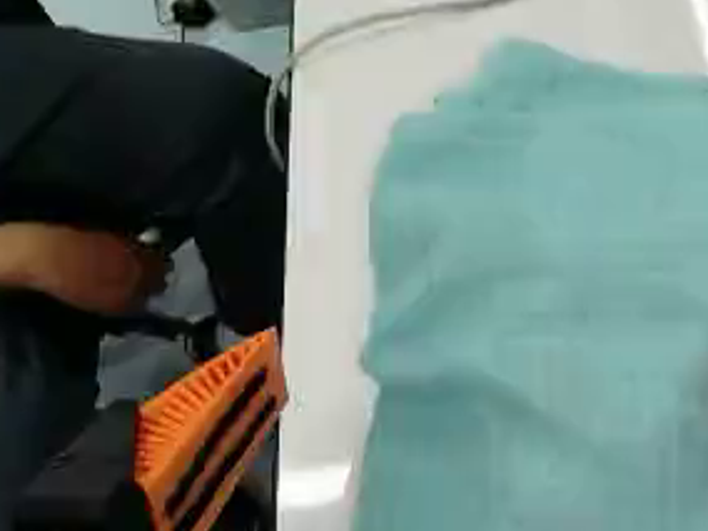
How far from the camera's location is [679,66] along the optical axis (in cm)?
24.6

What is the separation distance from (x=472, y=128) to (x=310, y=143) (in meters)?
0.085

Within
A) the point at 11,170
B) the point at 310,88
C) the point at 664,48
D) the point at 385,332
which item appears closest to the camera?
the point at 385,332

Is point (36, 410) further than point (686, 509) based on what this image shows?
Yes

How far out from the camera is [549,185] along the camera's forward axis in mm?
218

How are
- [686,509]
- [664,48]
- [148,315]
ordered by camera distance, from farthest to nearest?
[148,315]
[664,48]
[686,509]

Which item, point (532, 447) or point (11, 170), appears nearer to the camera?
point (532, 447)

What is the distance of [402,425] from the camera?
7.85 inches

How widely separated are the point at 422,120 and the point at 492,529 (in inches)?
6.25

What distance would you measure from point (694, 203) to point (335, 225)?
148 millimetres

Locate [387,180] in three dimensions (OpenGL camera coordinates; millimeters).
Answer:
(14, 35, -249)

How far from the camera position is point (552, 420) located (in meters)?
0.173

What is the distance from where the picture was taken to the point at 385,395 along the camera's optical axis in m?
0.207

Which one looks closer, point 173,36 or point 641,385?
point 641,385

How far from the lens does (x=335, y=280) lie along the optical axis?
25.5 centimetres

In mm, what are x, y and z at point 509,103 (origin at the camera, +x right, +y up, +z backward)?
(66, 70, -245)

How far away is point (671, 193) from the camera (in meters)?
0.198

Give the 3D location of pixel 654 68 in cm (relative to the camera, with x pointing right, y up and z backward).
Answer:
(13.8, 9.2, -25.0)

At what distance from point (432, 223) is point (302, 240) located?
2.55 inches

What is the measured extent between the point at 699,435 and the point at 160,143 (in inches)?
20.98

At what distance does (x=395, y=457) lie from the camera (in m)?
0.197

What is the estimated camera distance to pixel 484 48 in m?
0.288

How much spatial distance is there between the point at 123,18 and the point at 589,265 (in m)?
1.822
